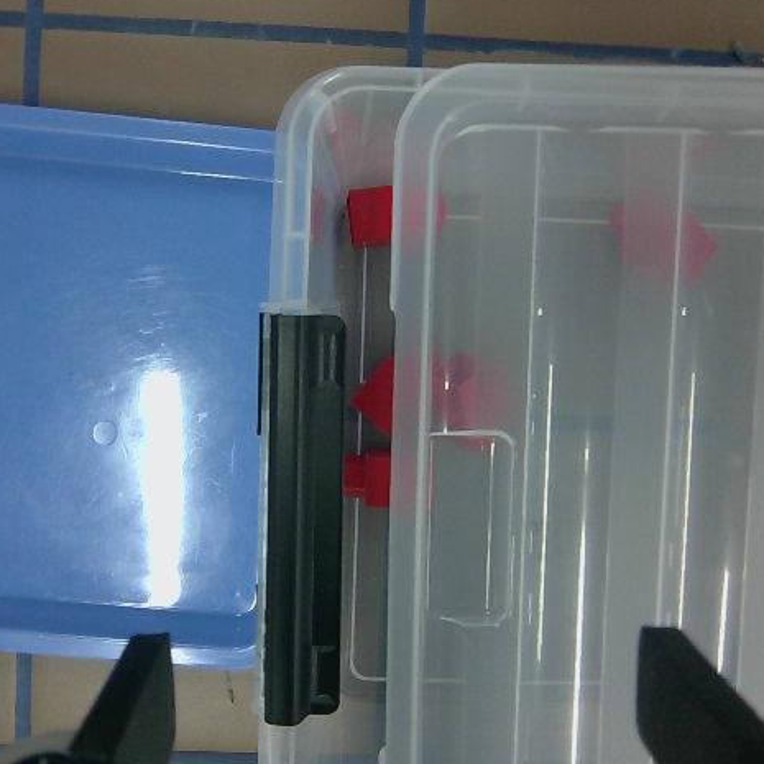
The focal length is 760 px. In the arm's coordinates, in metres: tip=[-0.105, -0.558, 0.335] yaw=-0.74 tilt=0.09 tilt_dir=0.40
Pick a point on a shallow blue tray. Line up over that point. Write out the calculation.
Shallow blue tray: pixel (76, 283)
Going straight down, the gripper lands at: (347, 446)
Error right in the picture ≈ -0.169 m
Error up in the picture ≈ 0.107 m
Picture right, in the arm's axes = (cos(yaw), sin(yaw)) = (cos(-0.74), sin(-0.74)) = (0.738, -0.674)
Picture up, in the arm's axes = (-sin(yaw), cos(yaw)) = (0.674, 0.738)
Move = error right × picture right + error up × picture up = -0.169 × (0.738, -0.674) + 0.107 × (0.674, 0.738) = (-0.053, 0.193) m
New position = tip + move = (-0.105, -0.558) + (-0.053, 0.193) = (-0.158, -0.365) m
Length of the move = √((-0.053)² + 0.193²) = 0.200 m
Lined up already (within 0.02 m)? 0.200 ≥ 0.02, so no
